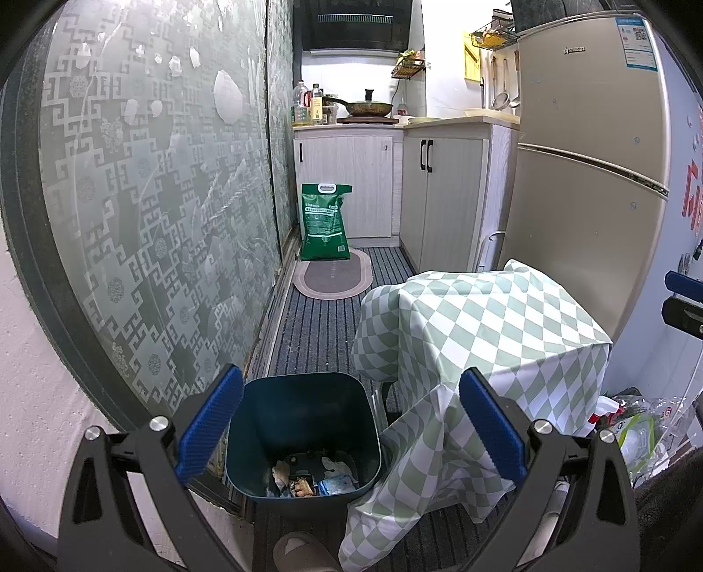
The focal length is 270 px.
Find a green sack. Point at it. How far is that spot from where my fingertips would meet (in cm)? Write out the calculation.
Where the fingertips would meet: pixel (347, 361), depth ≈ 13.1 cm
Green sack: pixel (325, 239), depth ≈ 143.1 cm
Ahead = object depth − fingertip depth = 143.1 − 13.1 = 130.0 cm
Right of the fingertips ≈ -12.0 cm
Down from the fingertips ≈ -31.5 cm
Straight-line distance = √(ahead² + right² + down²) = √(130.0² + (-12.0)² + (-31.5)²) = 134.3 cm
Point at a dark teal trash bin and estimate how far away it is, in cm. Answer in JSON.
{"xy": [284, 416], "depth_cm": 48.7}
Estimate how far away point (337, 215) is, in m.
1.42
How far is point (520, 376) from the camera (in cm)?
22.2
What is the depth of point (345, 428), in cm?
51.9
